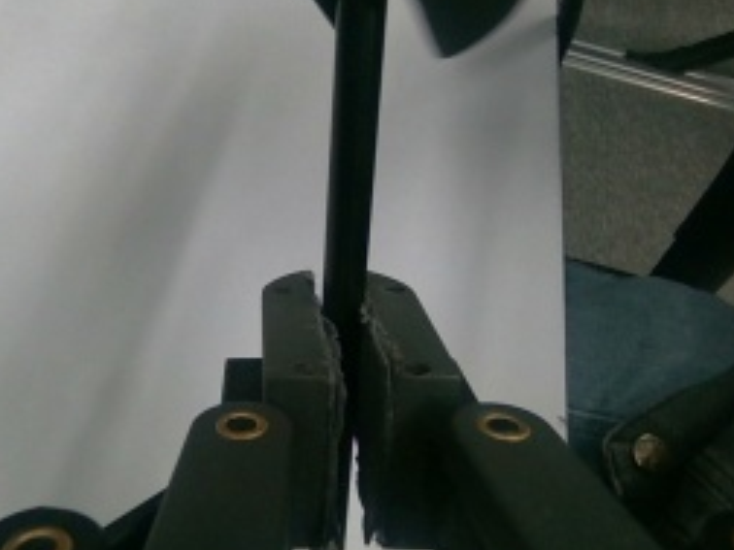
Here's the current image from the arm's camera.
the spot at pixel (490,414) depth estimate: 7.7 centimeters
the spot at pixel (13,417) depth from viewpoint: 17.5 centimeters
depth of the spot at pixel (301,321): 9.4 centimeters
line length the spot at pixel (490,414) to the spot at pixel (13,417): 15.7 centimeters
the spot at pixel (80,472) or the spot at pixel (476,257) in front: the spot at pixel (80,472)
d(the spot at pixel (476,257), the spot at pixel (444,295)): 2.2 centimeters
camera range to the spot at pixel (152,13): 26.9 centimeters
